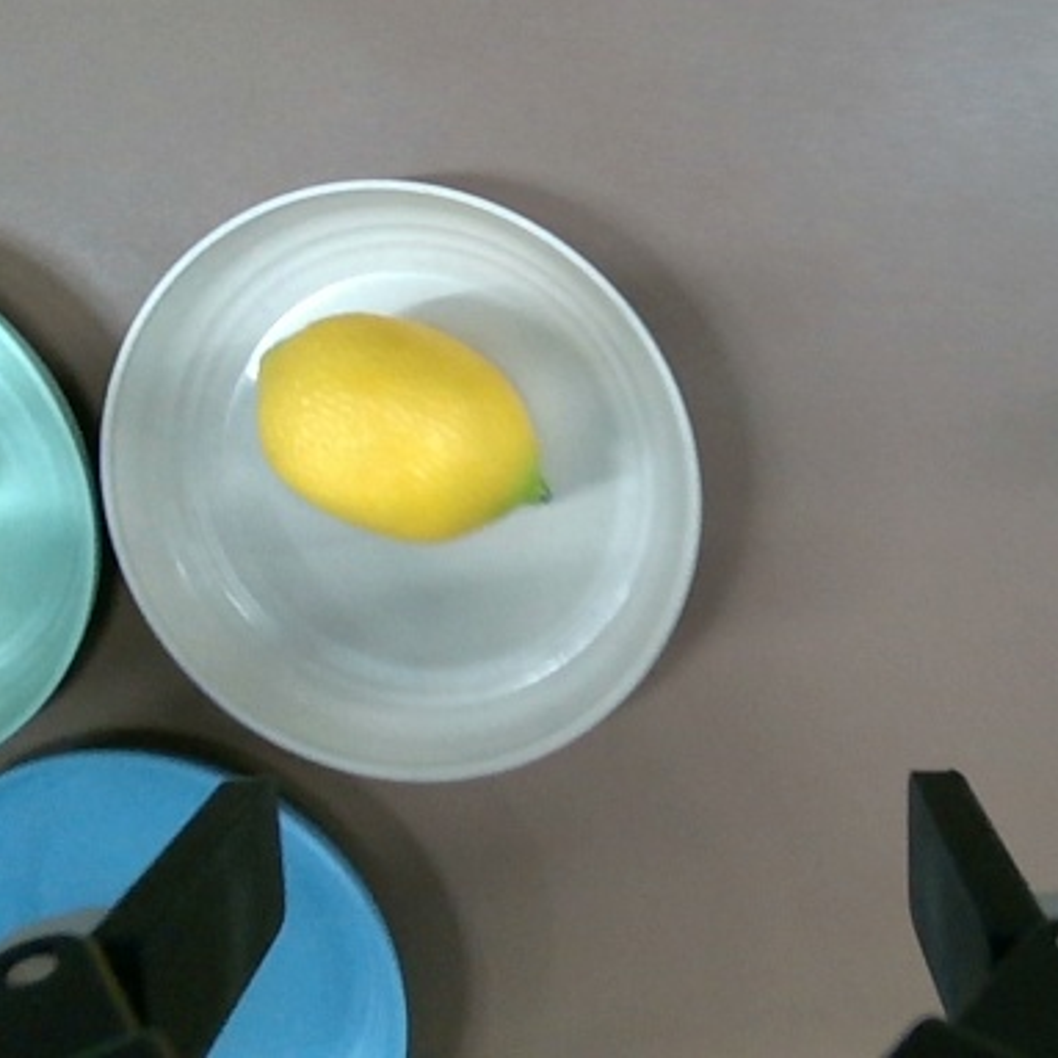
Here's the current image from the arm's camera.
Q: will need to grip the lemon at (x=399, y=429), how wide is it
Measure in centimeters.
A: The width across the lemon at (x=399, y=429) works out to 7.2 cm.
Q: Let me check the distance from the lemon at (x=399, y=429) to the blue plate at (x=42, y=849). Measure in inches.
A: The 3D distance between the lemon at (x=399, y=429) and the blue plate at (x=42, y=849) comes to 9.9 in.
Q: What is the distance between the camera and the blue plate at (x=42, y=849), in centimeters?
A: The distance from the camera to the blue plate at (x=42, y=849) is 40.2 cm.
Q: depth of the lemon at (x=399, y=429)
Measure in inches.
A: Looking through the camera, the lemon at (x=399, y=429) is about 11.9 in away.
